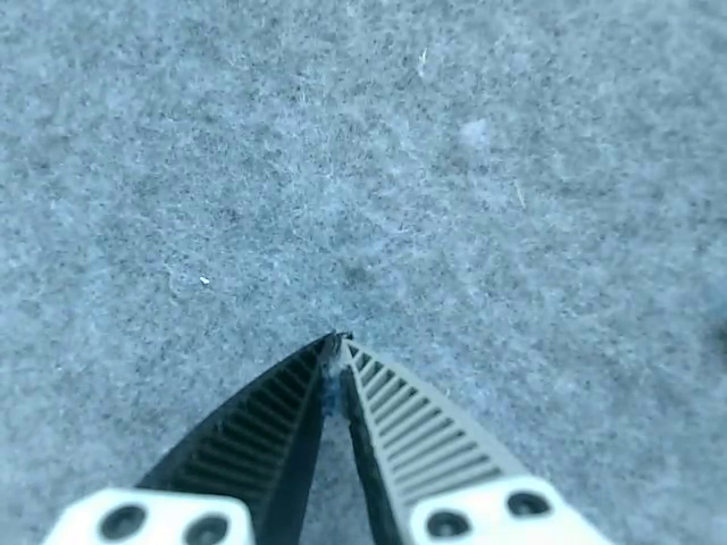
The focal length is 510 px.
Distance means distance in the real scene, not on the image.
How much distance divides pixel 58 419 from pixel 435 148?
0.13 metres

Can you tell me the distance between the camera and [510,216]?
5.01 inches

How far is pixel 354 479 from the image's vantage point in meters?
0.13

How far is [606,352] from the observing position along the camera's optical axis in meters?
0.12

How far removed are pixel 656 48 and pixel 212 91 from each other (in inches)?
4.43

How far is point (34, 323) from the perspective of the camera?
0.15 meters

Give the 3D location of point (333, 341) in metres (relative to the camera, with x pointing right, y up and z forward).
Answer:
(-0.008, -0.017, 0.130)

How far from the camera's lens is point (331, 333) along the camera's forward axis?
13.1 cm

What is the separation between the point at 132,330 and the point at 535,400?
0.11 metres

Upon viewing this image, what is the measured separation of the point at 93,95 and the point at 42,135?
1.9cm

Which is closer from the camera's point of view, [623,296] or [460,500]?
[460,500]

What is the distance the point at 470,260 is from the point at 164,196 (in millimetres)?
85

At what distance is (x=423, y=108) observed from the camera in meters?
0.13

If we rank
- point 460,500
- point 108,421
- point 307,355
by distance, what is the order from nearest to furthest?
point 460,500, point 307,355, point 108,421

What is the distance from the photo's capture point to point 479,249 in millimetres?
128

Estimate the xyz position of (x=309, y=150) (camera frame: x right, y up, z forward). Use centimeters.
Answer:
(-1.4, 3.2, 13.5)

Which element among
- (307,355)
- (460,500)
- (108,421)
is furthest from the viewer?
(108,421)

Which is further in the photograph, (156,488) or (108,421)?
(108,421)

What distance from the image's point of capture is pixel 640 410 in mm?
121

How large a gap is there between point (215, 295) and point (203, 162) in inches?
1.43

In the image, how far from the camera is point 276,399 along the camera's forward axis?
0.11 meters

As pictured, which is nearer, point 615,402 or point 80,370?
point 615,402

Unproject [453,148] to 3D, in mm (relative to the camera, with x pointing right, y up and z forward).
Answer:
(23, 31, 129)
